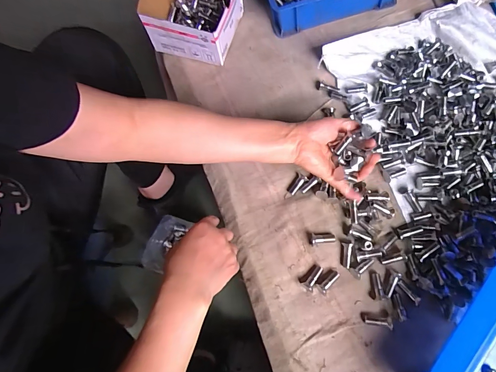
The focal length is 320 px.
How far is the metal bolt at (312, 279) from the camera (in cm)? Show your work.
Edge pixels: (322, 267), (303, 287)
Real span ≈ 3.8 cm
Apparent span = sqrt((322 - 303)^2 + (287 - 267)^2) = 28 px
Distance = focal length * real span / apparent span = 320 * 3.8 / 28 = 43.4 cm
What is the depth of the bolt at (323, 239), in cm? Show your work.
Edge pixels: (308, 240), (335, 236)
Real span ≈ 4.0 cm
Apparent span = sqrt((335 - 308)^2 + (240 - 236)^2) = 27 px
Distance = focal length * real span / apparent span = 320 * 4.0 / 27 = 47.4 cm
